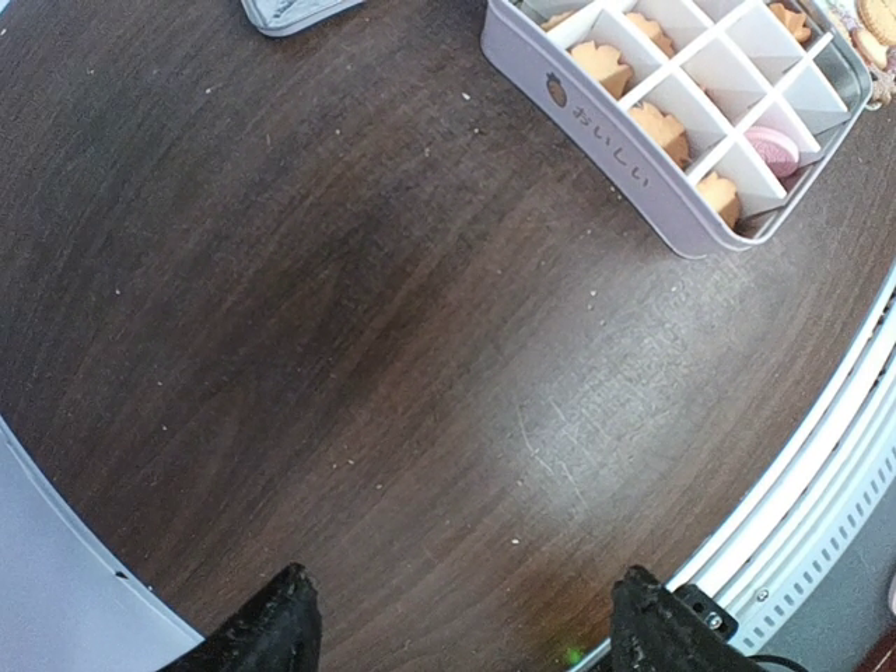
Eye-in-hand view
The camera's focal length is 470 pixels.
The along-axis distance from the fingertips to the pink cookie seen at (776,147) works out to 162 mm.
I need to move sideways to line up with the pink cookie seen at (776,147), and the move is 165 mm right.
Along the gripper's pointing direction, the golden cookie seen at (598,62) lies ahead of the fingertips by 180 mm.
